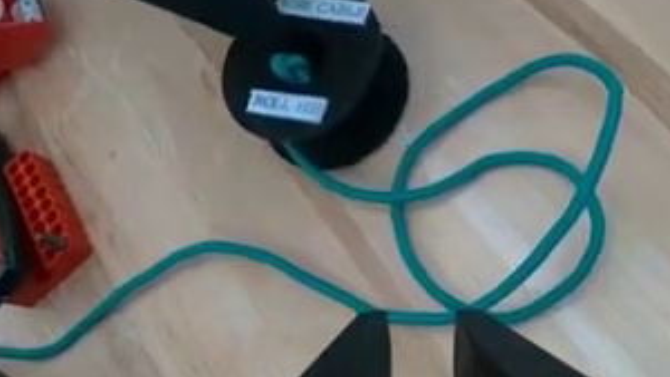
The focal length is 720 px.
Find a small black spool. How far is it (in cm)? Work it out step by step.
Location: (313, 83)
Edge pixels: (262, 137), (380, 25)
Size in the image = sqrt((380 - 262)^2 + (137 - 25)^2) = 163 px
Actual size: about 6.0 cm
Distance from the camera = focal length * actual size / size in the image = 720 * 6.0 / 163 = 26.5 cm
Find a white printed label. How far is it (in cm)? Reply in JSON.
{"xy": [273, 103], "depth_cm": 26.9}
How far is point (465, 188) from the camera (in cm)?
27.4
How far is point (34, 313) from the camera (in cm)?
33.8
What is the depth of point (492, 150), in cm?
27.4
